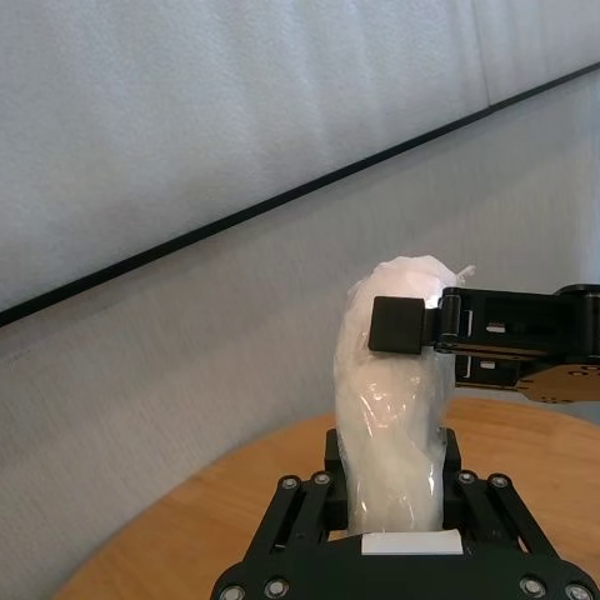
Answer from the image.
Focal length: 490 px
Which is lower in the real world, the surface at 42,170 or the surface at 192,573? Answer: surface at 192,573
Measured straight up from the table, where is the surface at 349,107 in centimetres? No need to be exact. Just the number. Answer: 31
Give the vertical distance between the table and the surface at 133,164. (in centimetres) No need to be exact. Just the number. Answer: 32
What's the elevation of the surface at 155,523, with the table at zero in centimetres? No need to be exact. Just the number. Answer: 0
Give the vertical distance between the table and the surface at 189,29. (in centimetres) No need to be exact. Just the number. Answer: 42
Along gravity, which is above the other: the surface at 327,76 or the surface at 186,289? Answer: surface at 327,76
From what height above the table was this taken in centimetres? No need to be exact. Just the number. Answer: 33
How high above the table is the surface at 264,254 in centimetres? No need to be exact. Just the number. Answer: 19
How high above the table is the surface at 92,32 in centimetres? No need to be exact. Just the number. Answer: 43
